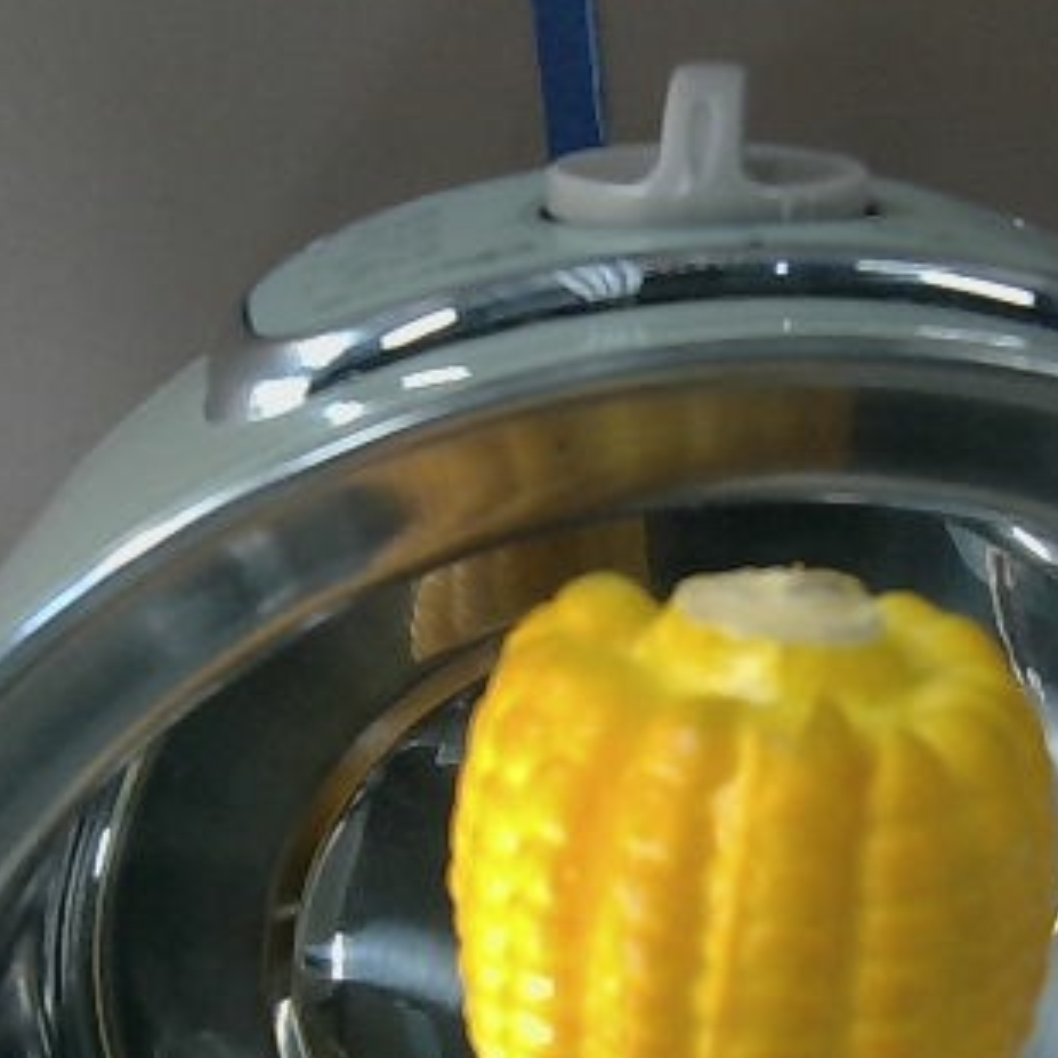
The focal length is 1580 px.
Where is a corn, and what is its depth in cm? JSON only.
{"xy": [758, 847], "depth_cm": 11.2}
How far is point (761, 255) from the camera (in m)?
0.163
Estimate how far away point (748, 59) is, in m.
0.266
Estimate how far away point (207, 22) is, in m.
0.257
